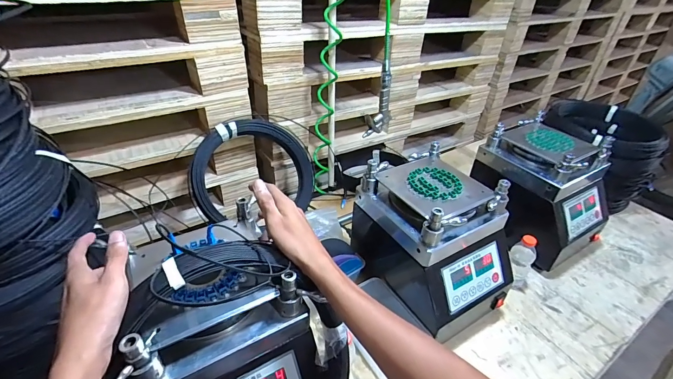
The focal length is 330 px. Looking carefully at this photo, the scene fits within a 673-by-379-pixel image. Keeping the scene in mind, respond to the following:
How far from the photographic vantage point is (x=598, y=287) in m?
0.832

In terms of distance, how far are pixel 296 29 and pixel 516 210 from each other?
0.796 metres

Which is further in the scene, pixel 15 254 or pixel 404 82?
pixel 404 82

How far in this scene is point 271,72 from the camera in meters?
0.892

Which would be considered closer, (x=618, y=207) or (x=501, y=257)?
(x=501, y=257)

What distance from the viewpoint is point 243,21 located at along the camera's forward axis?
881 mm

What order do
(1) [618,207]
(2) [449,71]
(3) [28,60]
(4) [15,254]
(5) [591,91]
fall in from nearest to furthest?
1. (4) [15,254]
2. (3) [28,60]
3. (1) [618,207]
4. (2) [449,71]
5. (5) [591,91]

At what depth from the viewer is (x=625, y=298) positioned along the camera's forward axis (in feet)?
2.656

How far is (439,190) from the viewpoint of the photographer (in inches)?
24.59

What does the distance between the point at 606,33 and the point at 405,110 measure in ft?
5.694

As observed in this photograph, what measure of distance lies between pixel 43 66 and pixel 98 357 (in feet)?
2.105

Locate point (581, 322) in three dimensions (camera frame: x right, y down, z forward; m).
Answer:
(0.555, 0.300, 0.743)

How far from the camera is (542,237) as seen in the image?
0.869 meters

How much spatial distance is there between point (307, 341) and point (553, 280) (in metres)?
0.689

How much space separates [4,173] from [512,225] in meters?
1.141

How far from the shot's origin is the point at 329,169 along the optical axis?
1076 mm

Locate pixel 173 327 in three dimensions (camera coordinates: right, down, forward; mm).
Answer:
(-188, 160, 381)

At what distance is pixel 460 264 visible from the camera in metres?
0.613

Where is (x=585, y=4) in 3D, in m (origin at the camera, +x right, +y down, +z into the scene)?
(1.244, -0.924, 1.643)

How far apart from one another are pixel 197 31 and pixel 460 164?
98.5 centimetres

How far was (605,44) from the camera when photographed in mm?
2039

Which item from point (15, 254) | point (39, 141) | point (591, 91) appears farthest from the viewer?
point (591, 91)

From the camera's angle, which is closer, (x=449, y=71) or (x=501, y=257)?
(x=501, y=257)
